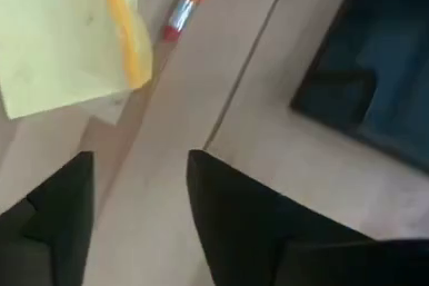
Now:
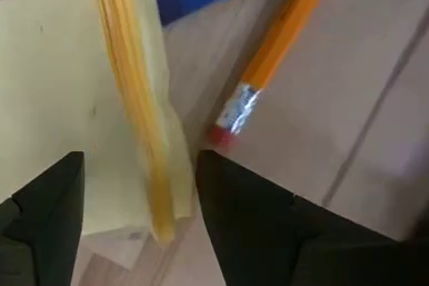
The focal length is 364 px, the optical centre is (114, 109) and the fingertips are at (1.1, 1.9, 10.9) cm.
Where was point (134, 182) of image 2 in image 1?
[115, 64]
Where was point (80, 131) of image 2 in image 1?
[82, 33]
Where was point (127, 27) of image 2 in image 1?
out of view
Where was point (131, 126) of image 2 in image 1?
[114, 27]
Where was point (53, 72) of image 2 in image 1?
out of view
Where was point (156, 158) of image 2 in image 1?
[129, 44]
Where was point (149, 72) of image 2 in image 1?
out of view
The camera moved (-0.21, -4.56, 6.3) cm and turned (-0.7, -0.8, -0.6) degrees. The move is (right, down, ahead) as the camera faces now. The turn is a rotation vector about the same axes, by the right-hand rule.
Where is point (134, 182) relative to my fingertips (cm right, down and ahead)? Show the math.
Match in image 1: (115, 64)
Lens distortion: small
With the camera's turn undone = (115, 64) rotated by (0.7, 0.8, 0.6) degrees = (121, 60)
Shift in y = 60 - 182 = -122 px
Pixels from centre = 60 - 109 = -49 px
Depth = (focal length * move down - pixels from centre * move ahead) / shift = (364 * (-4.56) - (-49) * 6.3) / (-122) = (-1659.84 - (-308.7)) / (-122) = -1351.14 / (-122) = 11.1 cm
Right of the camera = (x - centre x) * depth / focal length = (134 - 114) * 11.1 / 364 = 0.6 cm
Down from the camera = (y - centre y) * depth / focal length = (182 - 109) * 11.1 / 364 = 2.2 cm
Offset = (right, down, depth) - fingertips = (0.6, 2.2, 11.1) - (1.1, 1.9, 10.9) = (-0.5, 0.3, 0.2) cm
Is that point where the fingertips would close? yes
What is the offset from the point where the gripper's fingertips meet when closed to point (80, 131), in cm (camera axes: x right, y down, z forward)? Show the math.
Match in image 1: (82, 33)
Lens distortion: small
With the camera's turn undone = (82, 33) rotated by (0.7, 0.8, 0.6) degrees = (88, 28)
Shift in y = 28 - 131 = -103 px
Pixels from centre = 28 - 109 = -81 px
Depth = (focal length * move down - pixels from centre * move ahead) / shift = (364 * (-4.56) - (-81) * 6.3) / (-103) = (-1659.84 - (-510.3)) / (-103) = -1149.54 / (-103) = 11.2 cm
Right of the camera = (x - centre x) * depth / focal length = (80 - 114) * 11.2 / 364 = -1.0 cm
Down from the camera = (y - centre y) * depth / focal length = (131 - 109) * 11.2 / 364 = 0.7 cm
Offset = (right, down, depth) - fingertips = (-1.0, 0.7, 11.2) - (1.1, 1.9, 10.9) = (-2.1, -1.2, 0.3) cm
Is that point where the fingertips would close? maybe
